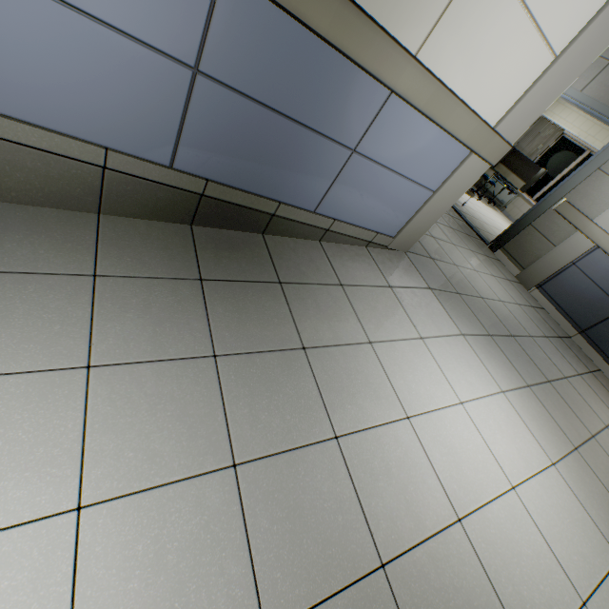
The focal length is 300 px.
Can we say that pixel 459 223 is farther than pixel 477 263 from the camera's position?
Yes

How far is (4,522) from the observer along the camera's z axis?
89 centimetres

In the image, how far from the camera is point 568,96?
4.46m

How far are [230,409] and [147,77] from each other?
59.9 inches

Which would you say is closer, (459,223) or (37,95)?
(37,95)

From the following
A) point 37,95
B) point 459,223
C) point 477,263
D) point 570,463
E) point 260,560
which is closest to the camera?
point 260,560

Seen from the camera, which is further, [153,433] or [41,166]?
[41,166]

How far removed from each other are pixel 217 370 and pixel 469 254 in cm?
406

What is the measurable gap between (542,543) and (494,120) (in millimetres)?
2587

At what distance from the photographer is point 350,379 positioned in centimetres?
174

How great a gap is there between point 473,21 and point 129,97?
69.7 inches

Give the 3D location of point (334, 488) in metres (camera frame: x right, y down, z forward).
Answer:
(0.13, 0.80, 1.32)

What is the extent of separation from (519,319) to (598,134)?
8.21 m

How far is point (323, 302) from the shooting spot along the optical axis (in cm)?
206

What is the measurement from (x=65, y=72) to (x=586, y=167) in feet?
19.1

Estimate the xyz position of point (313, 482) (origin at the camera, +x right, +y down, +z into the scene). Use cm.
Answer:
(4, 76, 130)

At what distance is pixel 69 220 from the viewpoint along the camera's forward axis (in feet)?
5.39

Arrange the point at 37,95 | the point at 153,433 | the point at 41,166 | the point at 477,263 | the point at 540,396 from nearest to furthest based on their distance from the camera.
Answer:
the point at 153,433 → the point at 37,95 → the point at 41,166 → the point at 540,396 → the point at 477,263

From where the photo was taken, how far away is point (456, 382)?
2.10 metres

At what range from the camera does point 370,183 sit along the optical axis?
223 centimetres

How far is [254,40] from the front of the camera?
1.37m

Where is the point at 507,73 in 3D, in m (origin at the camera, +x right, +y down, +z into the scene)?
(1.26, -1.43, 1.88)

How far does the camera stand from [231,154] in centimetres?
174
